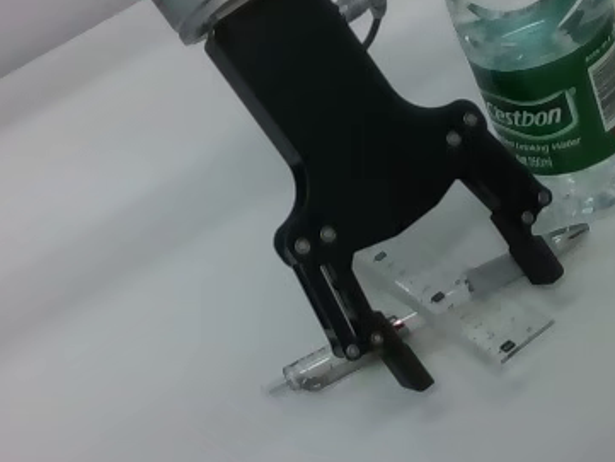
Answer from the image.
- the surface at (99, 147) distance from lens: 0.64 m.
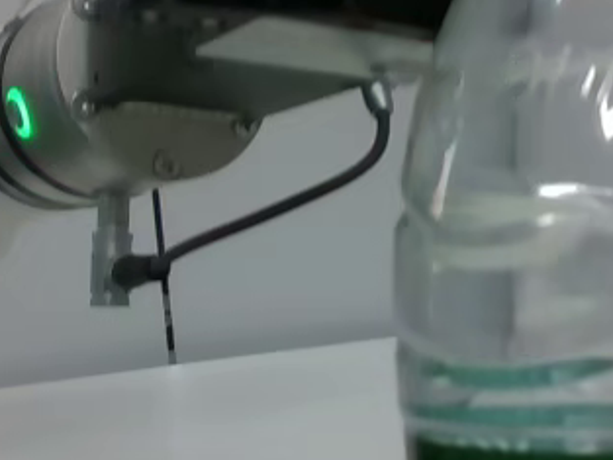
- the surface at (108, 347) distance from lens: 0.72 m.
